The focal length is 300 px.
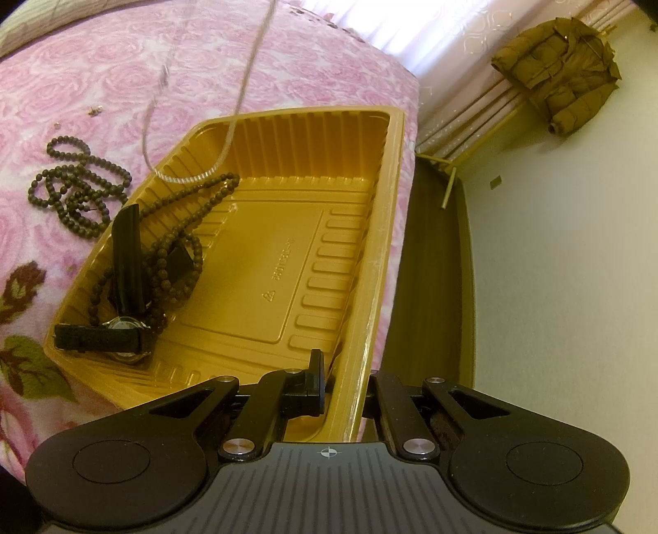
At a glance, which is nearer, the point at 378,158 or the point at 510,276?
the point at 378,158

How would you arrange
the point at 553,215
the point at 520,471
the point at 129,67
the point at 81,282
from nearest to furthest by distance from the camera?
the point at 520,471
the point at 81,282
the point at 129,67
the point at 553,215

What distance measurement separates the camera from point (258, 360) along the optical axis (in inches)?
7.54

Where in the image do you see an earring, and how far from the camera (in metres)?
(96, 109), 0.258 metres

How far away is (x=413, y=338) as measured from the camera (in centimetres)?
118.4

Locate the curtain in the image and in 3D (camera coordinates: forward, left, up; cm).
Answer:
[432,45], at (124.9, -58.2, 131.9)

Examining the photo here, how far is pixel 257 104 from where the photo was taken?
0.415 meters

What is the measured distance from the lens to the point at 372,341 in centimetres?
12.6

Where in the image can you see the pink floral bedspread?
(74, 82)

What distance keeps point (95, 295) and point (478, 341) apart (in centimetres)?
135.2

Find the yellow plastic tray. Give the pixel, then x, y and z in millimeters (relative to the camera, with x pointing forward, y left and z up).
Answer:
[263,255], at (238, 50, 23)

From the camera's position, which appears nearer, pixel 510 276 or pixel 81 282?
pixel 81 282

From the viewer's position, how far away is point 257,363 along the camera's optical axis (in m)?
0.191

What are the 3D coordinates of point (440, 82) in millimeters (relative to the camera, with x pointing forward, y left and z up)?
(1421, -659, 1169)

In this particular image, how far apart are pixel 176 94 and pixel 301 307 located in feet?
1.220

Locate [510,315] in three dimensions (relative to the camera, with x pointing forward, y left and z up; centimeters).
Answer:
(111.7, -76.5, -13.2)

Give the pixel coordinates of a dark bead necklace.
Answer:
[181, 247]

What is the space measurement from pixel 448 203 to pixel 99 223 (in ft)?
6.195

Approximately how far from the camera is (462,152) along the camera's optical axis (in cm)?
166.6

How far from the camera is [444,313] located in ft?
4.371

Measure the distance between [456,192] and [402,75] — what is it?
115.4 centimetres

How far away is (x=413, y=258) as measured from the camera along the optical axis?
4.562 ft
